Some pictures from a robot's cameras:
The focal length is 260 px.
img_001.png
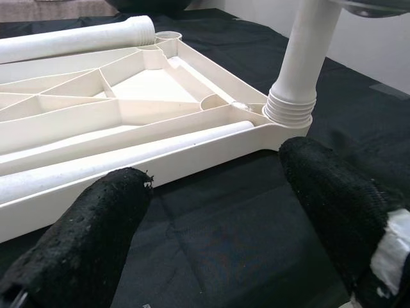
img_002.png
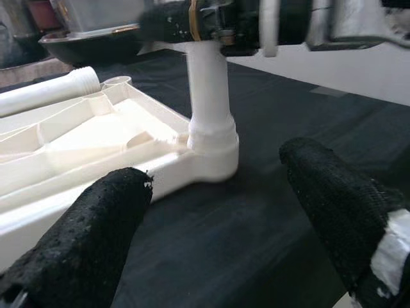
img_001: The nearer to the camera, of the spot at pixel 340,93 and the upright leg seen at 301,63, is the upright leg seen at 301,63.
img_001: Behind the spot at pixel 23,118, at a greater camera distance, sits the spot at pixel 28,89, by 7.6 centimeters.
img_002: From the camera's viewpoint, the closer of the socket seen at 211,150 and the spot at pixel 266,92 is the socket seen at 211,150.
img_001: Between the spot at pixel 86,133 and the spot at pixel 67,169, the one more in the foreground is the spot at pixel 67,169.
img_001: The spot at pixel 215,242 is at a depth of 18.5 centimeters.
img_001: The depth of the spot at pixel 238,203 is 21.1 centimeters.
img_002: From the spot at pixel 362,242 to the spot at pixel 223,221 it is 15.3 centimeters.
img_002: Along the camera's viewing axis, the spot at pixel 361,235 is 6.3 centimeters out.
